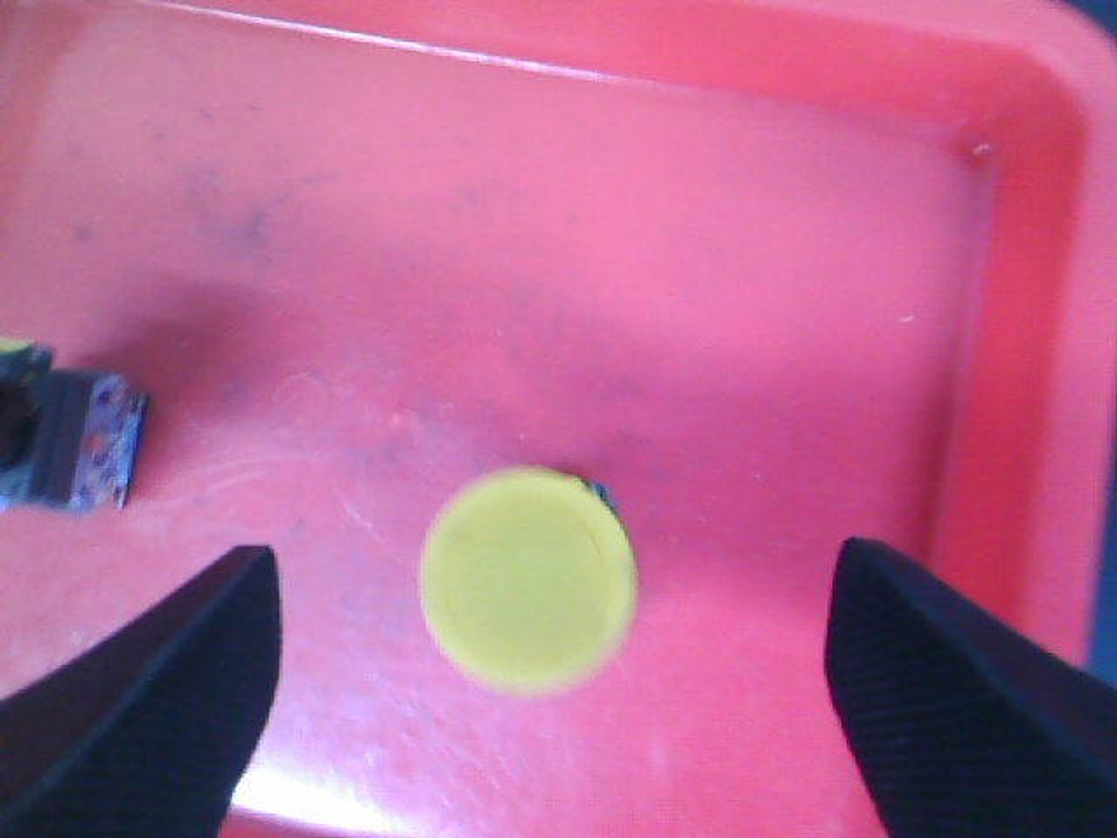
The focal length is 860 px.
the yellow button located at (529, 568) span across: 3.8 cm
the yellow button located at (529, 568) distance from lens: 15.2 cm
